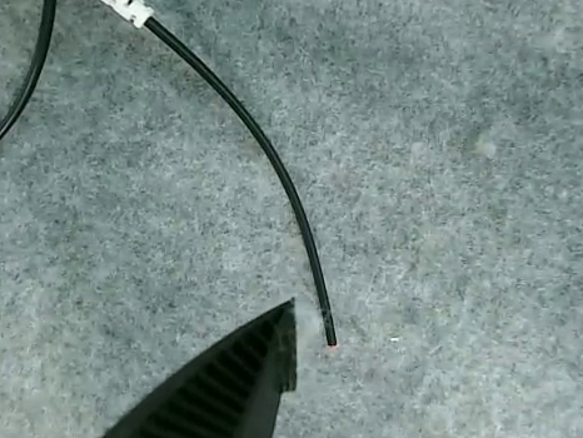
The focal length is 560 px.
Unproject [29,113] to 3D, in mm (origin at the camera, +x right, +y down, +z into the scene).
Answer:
(-92, -37, 207)

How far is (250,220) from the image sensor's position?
199 millimetres

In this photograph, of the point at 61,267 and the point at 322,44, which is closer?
the point at 322,44

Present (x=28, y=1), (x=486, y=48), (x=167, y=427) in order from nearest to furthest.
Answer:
(x=167, y=427) → (x=486, y=48) → (x=28, y=1)

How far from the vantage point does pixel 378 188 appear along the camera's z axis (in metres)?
0.191

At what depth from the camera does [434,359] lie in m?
0.193

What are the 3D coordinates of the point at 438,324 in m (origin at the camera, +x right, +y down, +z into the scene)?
(0.051, 0.036, 0.191)

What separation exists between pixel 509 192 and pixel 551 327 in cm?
4.8

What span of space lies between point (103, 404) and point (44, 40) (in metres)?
0.131

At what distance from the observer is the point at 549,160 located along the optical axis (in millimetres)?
181

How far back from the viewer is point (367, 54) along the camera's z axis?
0.187 metres

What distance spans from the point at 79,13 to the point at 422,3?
115 mm

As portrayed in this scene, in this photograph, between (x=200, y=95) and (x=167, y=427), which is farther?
(x=200, y=95)

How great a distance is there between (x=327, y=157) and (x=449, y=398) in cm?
9.4

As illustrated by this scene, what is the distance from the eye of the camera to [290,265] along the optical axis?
0.198 m

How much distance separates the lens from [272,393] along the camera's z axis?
113 mm

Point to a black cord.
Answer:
[304, 225]

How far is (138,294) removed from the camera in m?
0.208
